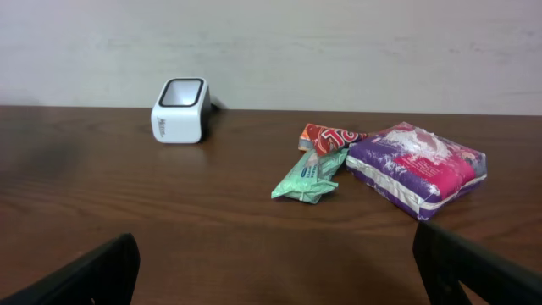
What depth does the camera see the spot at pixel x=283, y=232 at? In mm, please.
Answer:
320 mm
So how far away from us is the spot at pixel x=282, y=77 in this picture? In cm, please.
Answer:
58.6 cm
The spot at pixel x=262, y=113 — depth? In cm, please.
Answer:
60.9 cm
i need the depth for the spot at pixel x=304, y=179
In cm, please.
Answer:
34.3 cm
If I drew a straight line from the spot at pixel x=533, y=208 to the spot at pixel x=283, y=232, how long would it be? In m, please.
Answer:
0.320 m
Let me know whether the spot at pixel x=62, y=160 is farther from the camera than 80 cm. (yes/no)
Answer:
No
